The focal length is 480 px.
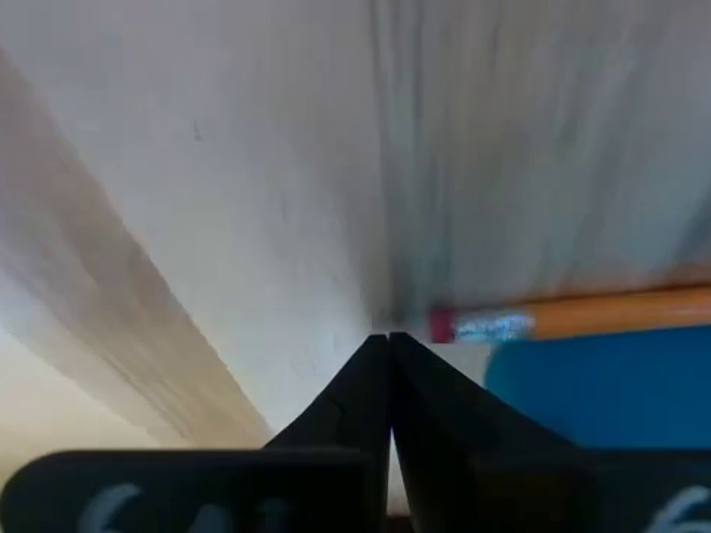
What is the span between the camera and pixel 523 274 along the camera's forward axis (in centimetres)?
9.0

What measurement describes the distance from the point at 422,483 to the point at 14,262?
0.268 feet

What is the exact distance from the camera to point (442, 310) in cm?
9.8

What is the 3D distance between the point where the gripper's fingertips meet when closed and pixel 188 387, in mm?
55

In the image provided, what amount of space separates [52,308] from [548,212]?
9.6cm

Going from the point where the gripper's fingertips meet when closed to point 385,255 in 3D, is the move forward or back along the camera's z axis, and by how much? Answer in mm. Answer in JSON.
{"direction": "back", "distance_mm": 25}

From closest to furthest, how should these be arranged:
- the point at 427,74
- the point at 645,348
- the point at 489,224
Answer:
1. the point at 427,74
2. the point at 489,224
3. the point at 645,348

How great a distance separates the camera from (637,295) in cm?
9.4

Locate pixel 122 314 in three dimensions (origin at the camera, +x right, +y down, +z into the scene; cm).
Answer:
(-4.9, 1.0, 9.8)

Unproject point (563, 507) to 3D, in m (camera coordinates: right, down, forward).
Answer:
(0.016, 0.019, 0.038)

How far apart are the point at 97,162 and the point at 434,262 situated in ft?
0.186

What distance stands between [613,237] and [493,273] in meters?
0.021

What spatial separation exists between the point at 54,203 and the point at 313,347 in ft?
0.196

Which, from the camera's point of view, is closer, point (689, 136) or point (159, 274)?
point (689, 136)

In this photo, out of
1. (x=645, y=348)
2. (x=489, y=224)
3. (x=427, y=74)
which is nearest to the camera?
(x=427, y=74)

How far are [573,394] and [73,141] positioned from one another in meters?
0.101

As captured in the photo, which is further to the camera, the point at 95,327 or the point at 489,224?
the point at 95,327

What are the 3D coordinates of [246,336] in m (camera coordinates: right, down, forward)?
(-0.024, 0.016, 0.106)

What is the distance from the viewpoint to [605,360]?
0.102 m

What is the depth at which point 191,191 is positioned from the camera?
0.237 feet

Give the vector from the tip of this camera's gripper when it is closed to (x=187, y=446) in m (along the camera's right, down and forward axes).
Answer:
(-0.066, 0.044, 0.057)

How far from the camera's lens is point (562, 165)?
7.0 centimetres

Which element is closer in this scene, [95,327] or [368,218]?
[368,218]

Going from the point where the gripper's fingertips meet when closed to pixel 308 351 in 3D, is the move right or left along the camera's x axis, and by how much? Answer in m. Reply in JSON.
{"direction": "left", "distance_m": 0.018}

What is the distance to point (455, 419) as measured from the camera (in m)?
0.066

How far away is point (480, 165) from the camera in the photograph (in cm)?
7.0

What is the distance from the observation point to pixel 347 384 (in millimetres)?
78
